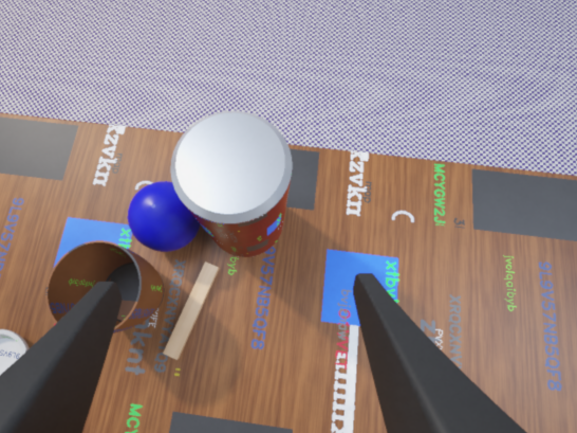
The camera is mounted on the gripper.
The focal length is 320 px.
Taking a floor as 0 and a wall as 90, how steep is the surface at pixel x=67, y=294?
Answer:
88 degrees
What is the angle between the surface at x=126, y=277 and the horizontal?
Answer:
0 degrees
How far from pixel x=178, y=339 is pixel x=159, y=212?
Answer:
4.1 inches
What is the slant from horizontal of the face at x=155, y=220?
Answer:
22 degrees
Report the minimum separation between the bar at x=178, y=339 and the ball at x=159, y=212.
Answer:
0.9 inches
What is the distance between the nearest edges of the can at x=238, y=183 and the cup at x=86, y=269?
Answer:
1.9 inches
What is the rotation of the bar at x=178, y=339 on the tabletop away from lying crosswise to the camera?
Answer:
68 degrees
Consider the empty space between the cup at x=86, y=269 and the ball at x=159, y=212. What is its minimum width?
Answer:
0.3 inches
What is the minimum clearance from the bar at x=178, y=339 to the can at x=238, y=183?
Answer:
0.6 inches
